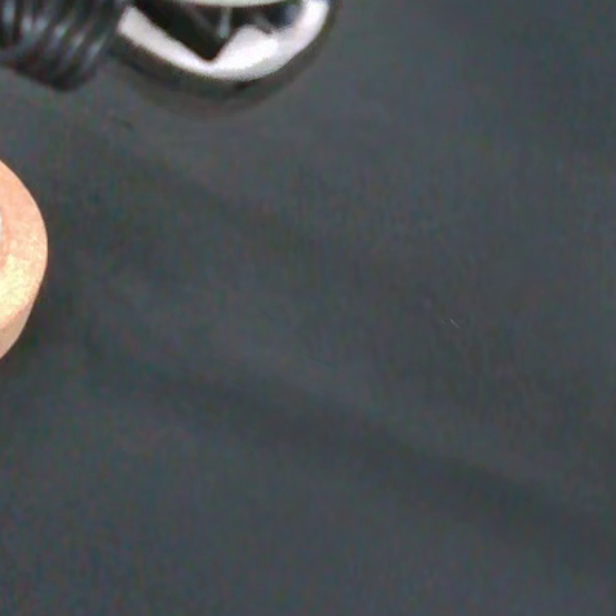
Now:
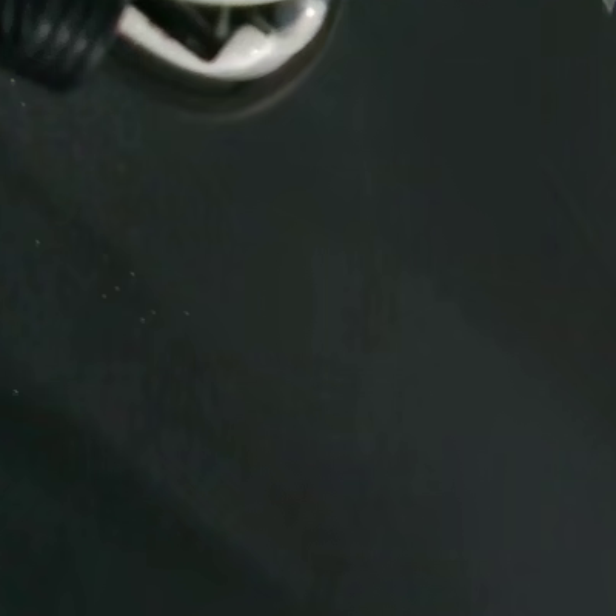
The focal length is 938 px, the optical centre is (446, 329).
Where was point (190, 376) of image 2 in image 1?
[409, 328]
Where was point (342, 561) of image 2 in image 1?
out of view
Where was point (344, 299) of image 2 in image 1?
[537, 210]
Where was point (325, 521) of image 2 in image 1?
[595, 432]
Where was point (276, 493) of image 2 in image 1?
[534, 417]
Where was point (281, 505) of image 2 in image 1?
[543, 428]
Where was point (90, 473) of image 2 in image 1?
[345, 444]
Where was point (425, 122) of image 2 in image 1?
[563, 9]
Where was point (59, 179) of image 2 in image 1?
[224, 183]
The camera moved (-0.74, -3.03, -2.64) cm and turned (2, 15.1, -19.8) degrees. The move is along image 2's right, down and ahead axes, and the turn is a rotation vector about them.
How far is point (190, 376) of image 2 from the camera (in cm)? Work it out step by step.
Match in image 1: (409, 328)
Lens distortion: small
Without the rotation = (409, 328) rotated by (-2, -15.1, 19.8) degrees = (155, 304)
Parallax in y = 304 − 376 = -72 px
Pixels from centre = 304 − 329 = -25 px
Depth = (focal length × move down − pixels from centre × move ahead) / parallax = (938 × (-3.03) − (-25) × (-2.64)) / (-72) = (-2842.14 − 66) / (-72) = -2908.14 / (-72) = 40.4 cm
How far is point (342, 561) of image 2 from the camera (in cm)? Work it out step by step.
Match in image 1: out of view, so can't triangulate
Depth ≈ 45.9 cm
